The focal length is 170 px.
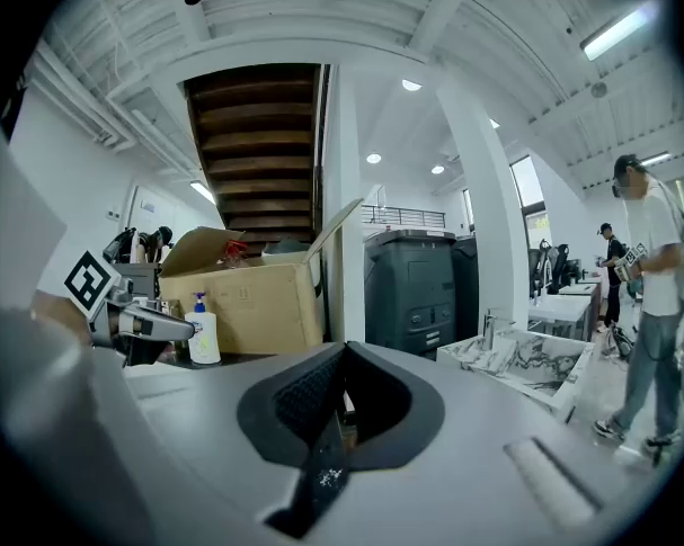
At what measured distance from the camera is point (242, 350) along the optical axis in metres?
0.47

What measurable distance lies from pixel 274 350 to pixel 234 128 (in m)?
1.98

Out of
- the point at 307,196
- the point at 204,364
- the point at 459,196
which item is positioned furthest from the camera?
the point at 459,196

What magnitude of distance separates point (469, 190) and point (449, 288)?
2.149 ft

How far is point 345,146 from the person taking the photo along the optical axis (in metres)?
0.75

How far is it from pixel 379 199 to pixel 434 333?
504.4cm

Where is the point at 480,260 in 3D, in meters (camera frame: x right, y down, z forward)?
(0.839, -0.064, 0.855)

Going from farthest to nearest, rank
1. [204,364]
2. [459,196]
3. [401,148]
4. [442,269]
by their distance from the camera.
[459,196]
[401,148]
[442,269]
[204,364]

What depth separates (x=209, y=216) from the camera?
10.657 ft

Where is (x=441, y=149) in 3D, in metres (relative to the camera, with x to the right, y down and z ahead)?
(2.806, -3.488, 3.687)

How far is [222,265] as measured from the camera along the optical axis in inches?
31.84

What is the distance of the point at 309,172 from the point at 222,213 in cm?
125.1

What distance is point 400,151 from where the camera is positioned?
13.057 feet

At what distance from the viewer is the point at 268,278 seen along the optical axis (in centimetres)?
45.3

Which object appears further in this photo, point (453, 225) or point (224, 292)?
point (453, 225)

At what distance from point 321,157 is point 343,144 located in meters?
1.32

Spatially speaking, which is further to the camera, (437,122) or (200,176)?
(437,122)

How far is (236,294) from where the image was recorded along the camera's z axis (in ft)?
1.46

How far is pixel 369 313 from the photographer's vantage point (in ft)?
3.48

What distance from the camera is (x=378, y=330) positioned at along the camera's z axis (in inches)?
37.63

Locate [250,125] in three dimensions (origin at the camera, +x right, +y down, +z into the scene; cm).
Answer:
(-89.4, -139.6, 118.9)

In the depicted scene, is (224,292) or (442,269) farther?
(442,269)

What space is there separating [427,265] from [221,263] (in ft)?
3.75
